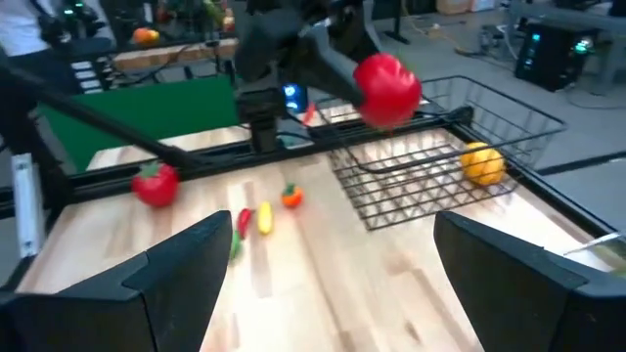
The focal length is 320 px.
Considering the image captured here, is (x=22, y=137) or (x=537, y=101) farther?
(x=537, y=101)

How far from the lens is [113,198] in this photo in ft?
1.789

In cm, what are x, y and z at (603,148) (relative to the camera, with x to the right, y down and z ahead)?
(183.6, -17.0, 197.8)

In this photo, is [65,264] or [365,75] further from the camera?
[65,264]

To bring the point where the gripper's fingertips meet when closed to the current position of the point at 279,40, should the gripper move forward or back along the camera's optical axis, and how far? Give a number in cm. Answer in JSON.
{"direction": "forward", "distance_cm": 12.5}

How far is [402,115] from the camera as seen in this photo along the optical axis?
0.273 meters

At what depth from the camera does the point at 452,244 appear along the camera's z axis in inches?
3.93

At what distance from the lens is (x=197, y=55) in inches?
57.26

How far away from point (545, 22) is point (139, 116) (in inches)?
125.53

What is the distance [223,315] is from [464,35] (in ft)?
15.438

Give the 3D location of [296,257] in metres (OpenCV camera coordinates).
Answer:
(-0.019, 0.107, 0.412)

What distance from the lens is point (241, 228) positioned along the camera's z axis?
1.479 ft

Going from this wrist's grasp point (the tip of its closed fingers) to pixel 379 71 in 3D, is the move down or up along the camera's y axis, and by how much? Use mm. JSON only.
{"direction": "up", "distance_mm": 104}

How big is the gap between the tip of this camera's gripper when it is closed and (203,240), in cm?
4.7

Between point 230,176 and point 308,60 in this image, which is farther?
point 230,176

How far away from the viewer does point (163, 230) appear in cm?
47.1

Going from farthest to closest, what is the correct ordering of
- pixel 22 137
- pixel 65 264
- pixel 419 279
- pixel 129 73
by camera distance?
pixel 129 73 → pixel 22 137 → pixel 65 264 → pixel 419 279

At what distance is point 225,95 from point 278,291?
4.225 ft

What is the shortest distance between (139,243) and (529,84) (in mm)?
3376

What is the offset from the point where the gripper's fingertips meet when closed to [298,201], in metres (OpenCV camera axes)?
(-0.030, 0.022, 0.374)

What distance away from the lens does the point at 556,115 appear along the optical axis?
2344mm

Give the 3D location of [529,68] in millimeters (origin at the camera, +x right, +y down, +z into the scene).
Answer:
(1944, -948, 2802)

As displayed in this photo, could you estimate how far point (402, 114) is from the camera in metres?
0.272

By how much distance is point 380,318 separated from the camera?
33.5 cm

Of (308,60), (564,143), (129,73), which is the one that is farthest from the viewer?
(564,143)

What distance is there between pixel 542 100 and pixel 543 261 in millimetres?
3157

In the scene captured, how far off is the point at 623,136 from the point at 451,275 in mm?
2810
